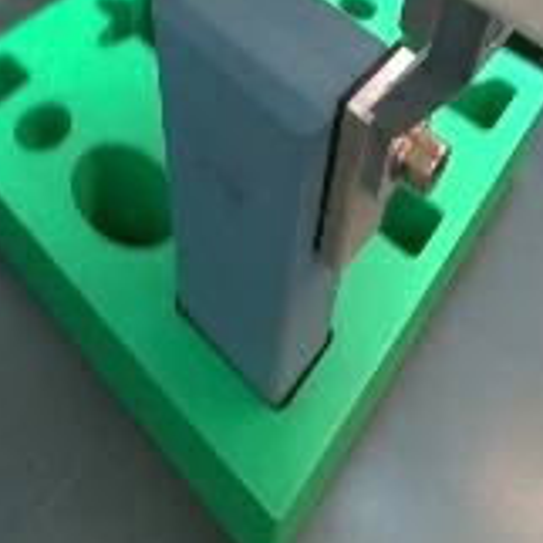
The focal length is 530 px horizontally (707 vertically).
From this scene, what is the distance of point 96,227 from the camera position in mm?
255

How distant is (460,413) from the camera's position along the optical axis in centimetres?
23.9

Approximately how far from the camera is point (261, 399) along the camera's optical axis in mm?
178

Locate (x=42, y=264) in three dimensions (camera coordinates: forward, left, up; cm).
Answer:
(21.6, 9.7, 0.2)

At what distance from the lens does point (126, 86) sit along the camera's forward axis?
0.834ft

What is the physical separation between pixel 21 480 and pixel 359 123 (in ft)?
0.585

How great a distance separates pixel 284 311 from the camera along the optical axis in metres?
0.143

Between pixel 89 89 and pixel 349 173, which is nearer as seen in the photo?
pixel 349 173

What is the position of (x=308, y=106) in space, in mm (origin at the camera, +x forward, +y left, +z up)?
(108, -7, 25)

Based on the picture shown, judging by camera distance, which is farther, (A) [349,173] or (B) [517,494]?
(B) [517,494]

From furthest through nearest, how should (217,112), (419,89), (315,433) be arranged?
(315,433)
(217,112)
(419,89)

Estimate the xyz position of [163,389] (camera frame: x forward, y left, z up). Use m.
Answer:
(0.178, 0.037, -0.030)

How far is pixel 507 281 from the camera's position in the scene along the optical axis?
278 millimetres

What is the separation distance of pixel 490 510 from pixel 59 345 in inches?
7.62

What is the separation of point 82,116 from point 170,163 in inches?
4.56

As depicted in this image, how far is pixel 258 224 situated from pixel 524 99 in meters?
0.200

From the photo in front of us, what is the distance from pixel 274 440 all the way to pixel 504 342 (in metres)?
0.141

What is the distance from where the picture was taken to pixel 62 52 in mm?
263

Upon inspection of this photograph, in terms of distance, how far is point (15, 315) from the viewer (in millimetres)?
246

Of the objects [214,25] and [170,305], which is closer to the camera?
[214,25]

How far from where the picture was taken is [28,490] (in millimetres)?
206

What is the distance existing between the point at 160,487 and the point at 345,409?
83mm

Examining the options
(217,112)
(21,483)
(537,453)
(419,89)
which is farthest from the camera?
(537,453)
